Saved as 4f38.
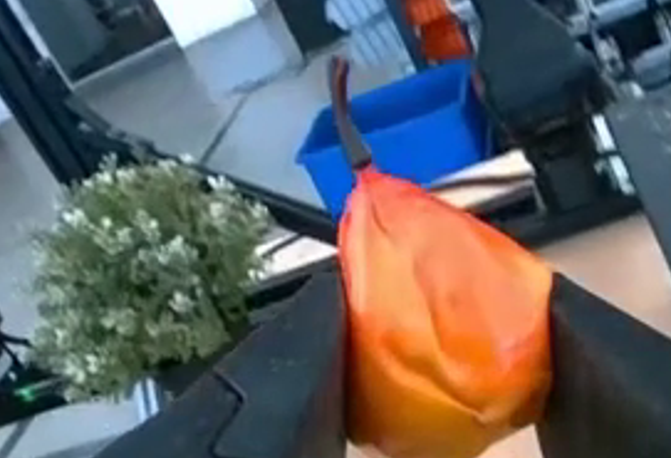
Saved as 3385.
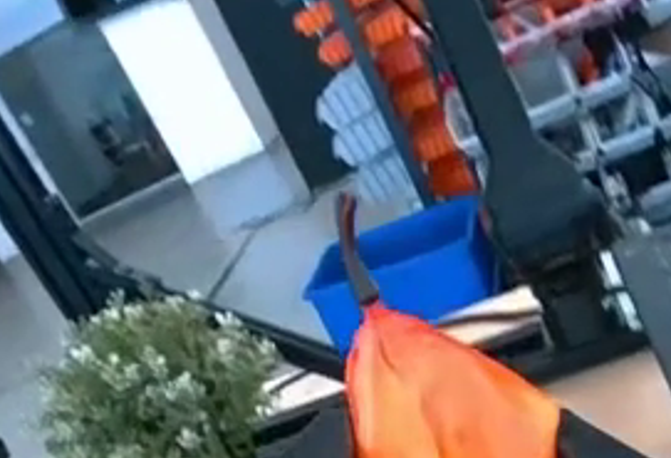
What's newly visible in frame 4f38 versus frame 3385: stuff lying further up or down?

down

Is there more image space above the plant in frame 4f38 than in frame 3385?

no

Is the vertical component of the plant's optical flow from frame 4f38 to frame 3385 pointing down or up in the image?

down

